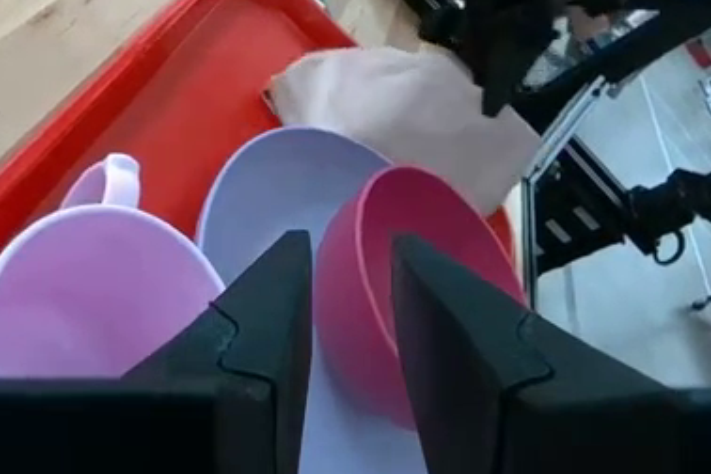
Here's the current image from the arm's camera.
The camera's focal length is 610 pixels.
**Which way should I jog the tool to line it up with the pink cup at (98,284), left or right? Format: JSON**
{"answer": "left"}

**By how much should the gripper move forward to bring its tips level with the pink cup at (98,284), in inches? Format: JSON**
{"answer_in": 4.3}

